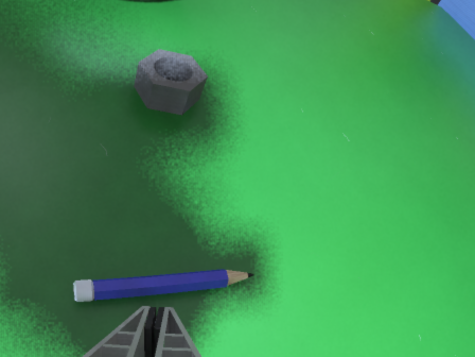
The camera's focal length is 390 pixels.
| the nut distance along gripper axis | 9 cm |
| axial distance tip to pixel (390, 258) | 8 cm |
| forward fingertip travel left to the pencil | 3 cm |
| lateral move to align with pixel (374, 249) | 13 cm right |
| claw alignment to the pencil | 0 cm left and 1 cm up |
